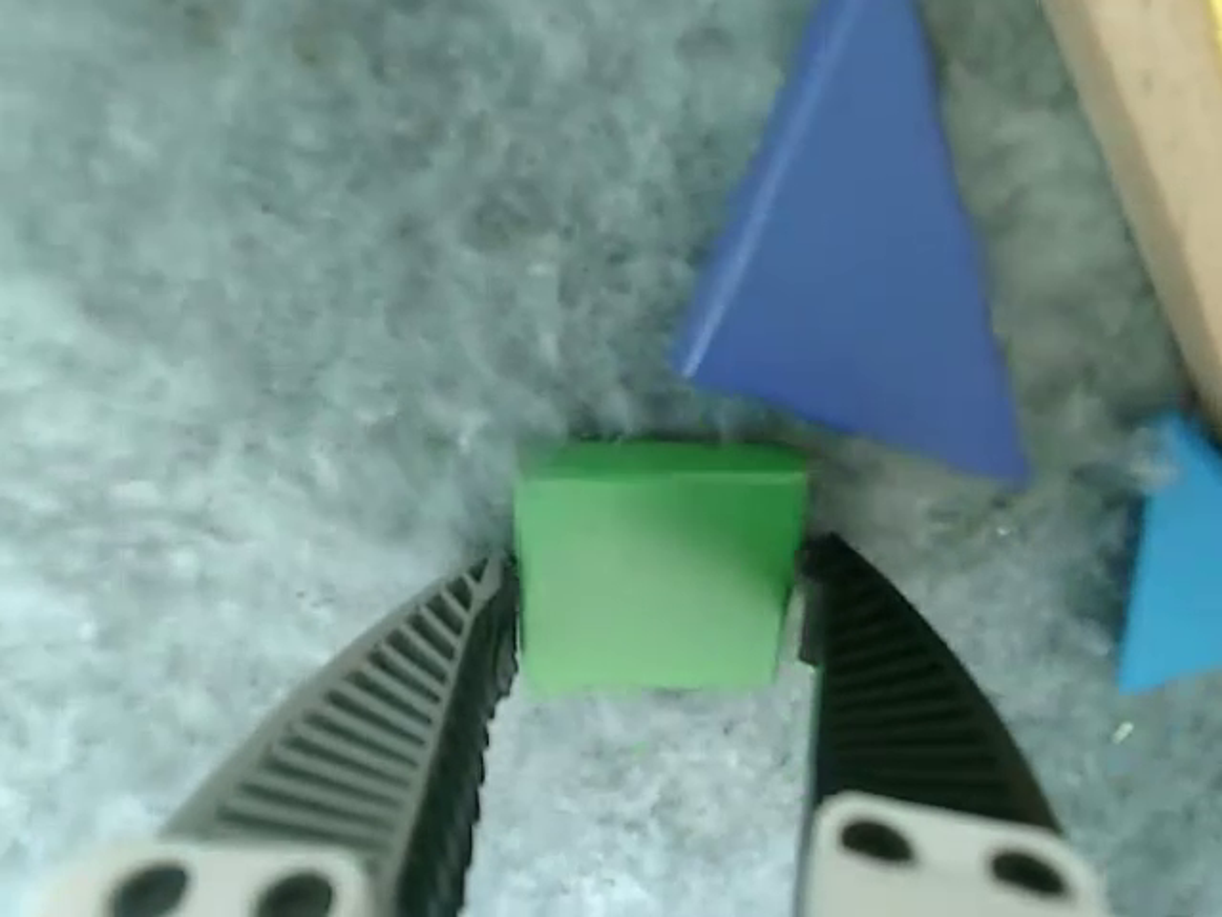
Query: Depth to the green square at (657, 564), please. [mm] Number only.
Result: 110
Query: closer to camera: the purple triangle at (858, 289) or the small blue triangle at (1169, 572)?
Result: purple triangle
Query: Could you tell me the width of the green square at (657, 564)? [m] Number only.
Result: 0.04
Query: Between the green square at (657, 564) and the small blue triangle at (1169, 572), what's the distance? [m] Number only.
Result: 0.07
